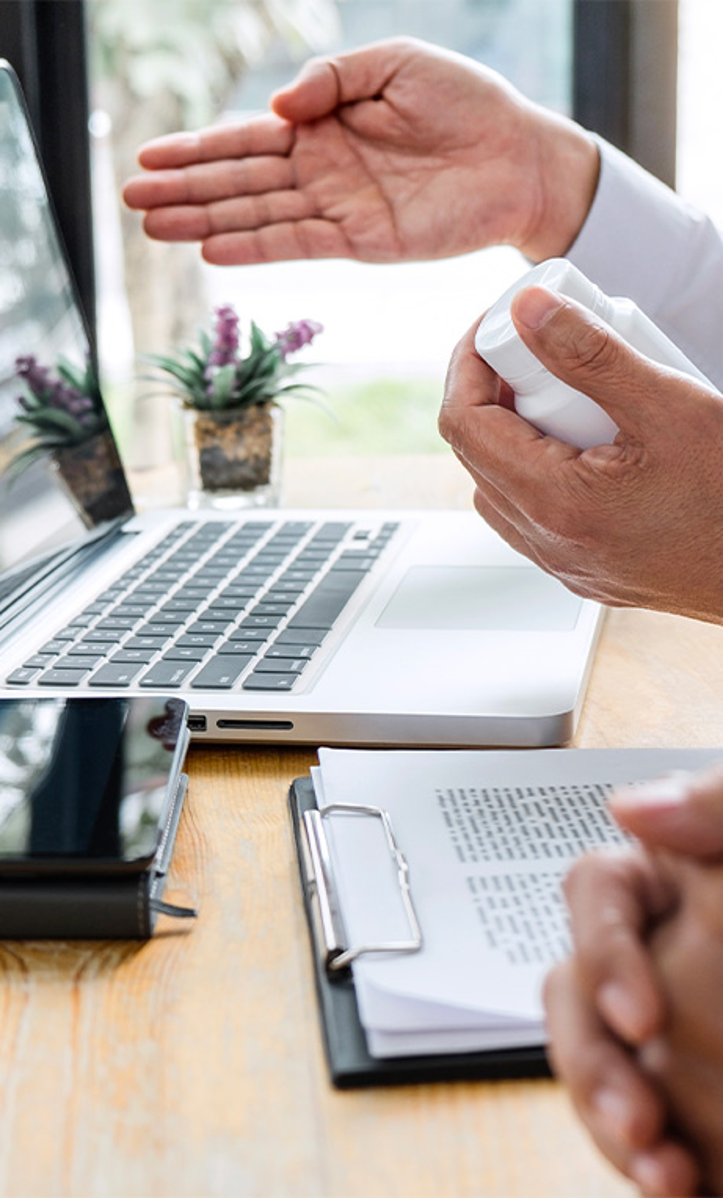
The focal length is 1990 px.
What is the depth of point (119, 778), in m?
0.73
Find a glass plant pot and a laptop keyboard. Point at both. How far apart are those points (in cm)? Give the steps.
Glass plant pot: pixel (234, 457), depth ≈ 128.6 cm
Laptop keyboard: pixel (215, 609), depth ≈ 95.8 cm
Offset in the image plane ≈ 9.8 cm
Depth offset = 128.6 - 95.8 = 32.8 cm
Total distance = √(offset in the image plane² + depth offset²) = √(9.8² + 32.8²) = 34.2 cm
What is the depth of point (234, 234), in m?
1.28
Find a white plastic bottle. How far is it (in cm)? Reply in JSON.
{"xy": [548, 388], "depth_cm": 82.7}
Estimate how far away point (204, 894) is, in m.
0.73
